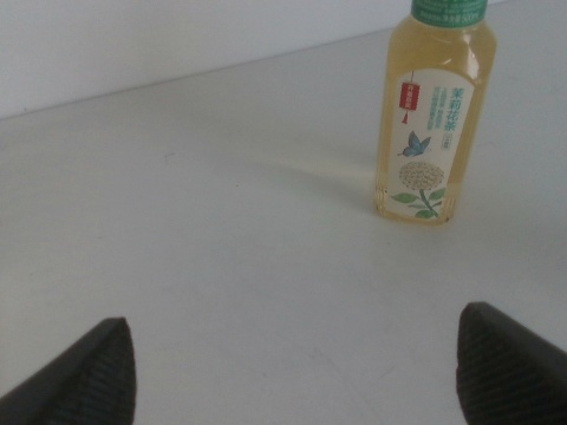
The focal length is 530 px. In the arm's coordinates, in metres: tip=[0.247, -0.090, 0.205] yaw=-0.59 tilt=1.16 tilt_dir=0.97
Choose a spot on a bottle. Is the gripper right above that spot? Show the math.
Bottle: at (442, 46)
Going straight down, the gripper lands: below the picture
Offset right in the picture ≈ 0.085 m
Offset up in the picture ≈ 0.202 m
Picture right, in the arm's axes = (cos(yaw), sin(yaw)) = (cos(-0.59), sin(-0.59)) = (0.831, -0.556)
Picture up, in the arm's axes = (-sin(yaw), cos(yaw)) = (0.556, 0.831)
Move = offset right × picture right + offset up × picture up = 0.085 × (0.831, -0.556) + 0.202 × (0.556, 0.831) = (0.183, 0.121) m
Goal = tip + move = (0.247, -0.090) + (0.183, 0.121) = (0.430, 0.031) m
Length of the move = √(0.183² + 0.121²) = 0.219 m
Lined up (within 0.02 m)? 0.219 ≥ 0.02, so no
